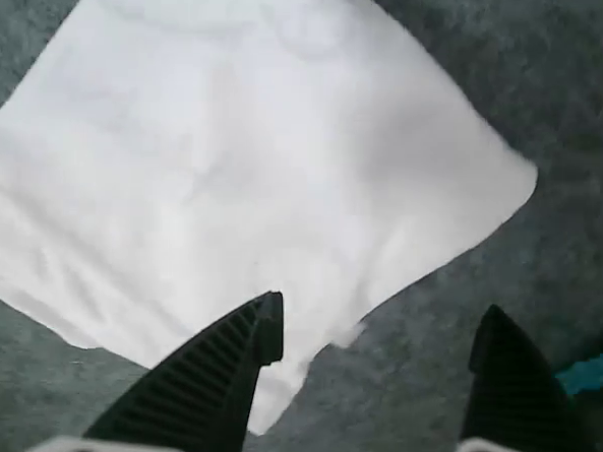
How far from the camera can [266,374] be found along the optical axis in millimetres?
220

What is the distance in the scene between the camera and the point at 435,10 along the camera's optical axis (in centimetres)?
16.2

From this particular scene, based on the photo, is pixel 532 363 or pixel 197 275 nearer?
pixel 532 363

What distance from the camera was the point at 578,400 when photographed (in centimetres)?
18.7

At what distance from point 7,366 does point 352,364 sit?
0.539 ft

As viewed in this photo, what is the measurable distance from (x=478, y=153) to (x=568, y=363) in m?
0.11

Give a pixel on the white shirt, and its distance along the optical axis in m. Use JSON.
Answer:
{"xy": [237, 171], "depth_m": 0.185}

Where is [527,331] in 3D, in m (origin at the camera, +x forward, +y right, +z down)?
(0.206, 0.103, 0.048)

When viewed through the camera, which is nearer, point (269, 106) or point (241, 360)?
point (241, 360)

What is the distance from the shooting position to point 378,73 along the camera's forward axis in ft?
0.56

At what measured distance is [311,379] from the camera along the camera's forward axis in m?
0.22

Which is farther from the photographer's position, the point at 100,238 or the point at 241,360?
the point at 100,238

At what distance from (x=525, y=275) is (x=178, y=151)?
6.10 inches

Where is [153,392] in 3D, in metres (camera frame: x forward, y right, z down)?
(0.090, -0.029, 0.032)

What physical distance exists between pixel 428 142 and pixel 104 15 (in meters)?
0.13

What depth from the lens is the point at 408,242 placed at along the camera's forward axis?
193 mm

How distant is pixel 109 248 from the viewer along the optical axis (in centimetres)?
19.9

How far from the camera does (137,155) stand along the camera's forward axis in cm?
18.4
